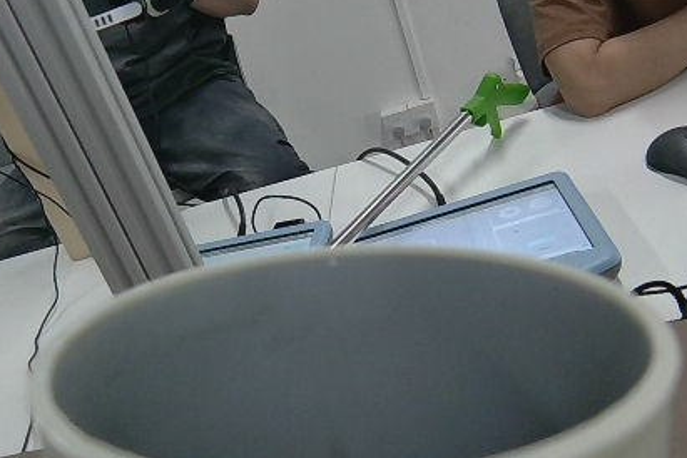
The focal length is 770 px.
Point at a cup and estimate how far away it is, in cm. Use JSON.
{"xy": [378, 438], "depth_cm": 14.6}
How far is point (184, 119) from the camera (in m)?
1.478
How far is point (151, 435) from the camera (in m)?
0.133
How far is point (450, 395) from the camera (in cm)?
14.1
